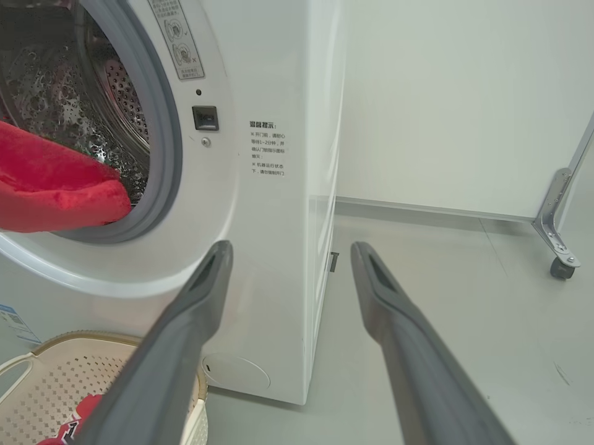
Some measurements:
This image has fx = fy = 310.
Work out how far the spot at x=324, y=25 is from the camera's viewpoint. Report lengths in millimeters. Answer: 222 mm
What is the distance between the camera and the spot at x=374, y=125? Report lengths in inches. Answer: 29.9 in
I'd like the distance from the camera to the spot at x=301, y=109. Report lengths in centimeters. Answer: 21.1 cm
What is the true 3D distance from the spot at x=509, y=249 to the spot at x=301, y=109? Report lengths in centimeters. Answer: 82.8 cm
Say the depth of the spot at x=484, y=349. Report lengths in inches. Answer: 22.0 in
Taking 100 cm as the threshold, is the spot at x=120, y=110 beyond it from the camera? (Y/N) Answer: N
